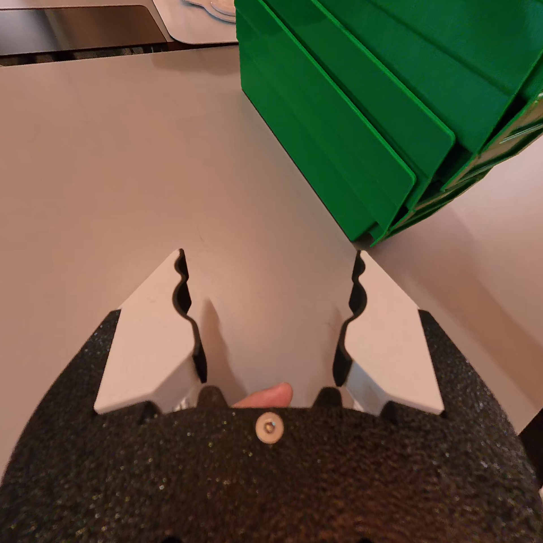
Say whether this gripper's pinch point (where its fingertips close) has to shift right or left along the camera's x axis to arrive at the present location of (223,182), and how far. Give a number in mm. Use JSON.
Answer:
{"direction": "left", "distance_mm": 53}

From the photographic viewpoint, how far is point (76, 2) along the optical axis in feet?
1.060

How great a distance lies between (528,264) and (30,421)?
0.434 meters

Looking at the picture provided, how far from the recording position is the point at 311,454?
46 mm

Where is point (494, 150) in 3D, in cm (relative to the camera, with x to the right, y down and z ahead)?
(13.5, -7.3, 13.8)

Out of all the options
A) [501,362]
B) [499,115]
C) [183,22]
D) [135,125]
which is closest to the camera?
[499,115]

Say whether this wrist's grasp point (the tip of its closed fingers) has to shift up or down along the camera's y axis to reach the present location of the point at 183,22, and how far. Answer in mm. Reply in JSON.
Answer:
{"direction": "up", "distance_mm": 360}

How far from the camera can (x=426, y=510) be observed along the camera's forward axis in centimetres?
4.0

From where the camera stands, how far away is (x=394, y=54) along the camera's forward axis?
136mm

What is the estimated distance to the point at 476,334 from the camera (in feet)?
0.759

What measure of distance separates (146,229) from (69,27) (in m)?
0.330

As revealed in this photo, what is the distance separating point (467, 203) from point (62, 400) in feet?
1.350

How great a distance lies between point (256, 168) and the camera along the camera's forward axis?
0.266 metres

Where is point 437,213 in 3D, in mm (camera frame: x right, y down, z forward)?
(207, -72, 285)

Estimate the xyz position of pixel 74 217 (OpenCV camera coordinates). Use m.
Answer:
(-0.181, -0.049, 0.209)

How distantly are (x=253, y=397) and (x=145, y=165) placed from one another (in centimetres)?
25.2

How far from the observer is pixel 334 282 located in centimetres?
22.8

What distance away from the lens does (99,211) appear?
21.5 centimetres

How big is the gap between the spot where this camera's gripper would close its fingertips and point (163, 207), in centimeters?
14.1

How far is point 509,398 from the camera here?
0.695 feet

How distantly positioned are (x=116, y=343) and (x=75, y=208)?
209 mm

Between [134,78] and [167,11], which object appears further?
[167,11]

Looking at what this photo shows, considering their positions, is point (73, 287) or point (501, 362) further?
point (501, 362)

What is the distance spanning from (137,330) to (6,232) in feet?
0.727

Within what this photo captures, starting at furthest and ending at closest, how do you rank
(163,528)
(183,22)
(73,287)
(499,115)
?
(183,22)
(73,287)
(499,115)
(163,528)

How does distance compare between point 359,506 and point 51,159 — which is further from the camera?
point 51,159

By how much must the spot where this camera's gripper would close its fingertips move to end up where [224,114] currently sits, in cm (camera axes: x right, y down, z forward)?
(-6.0, -18.5, 13.7)
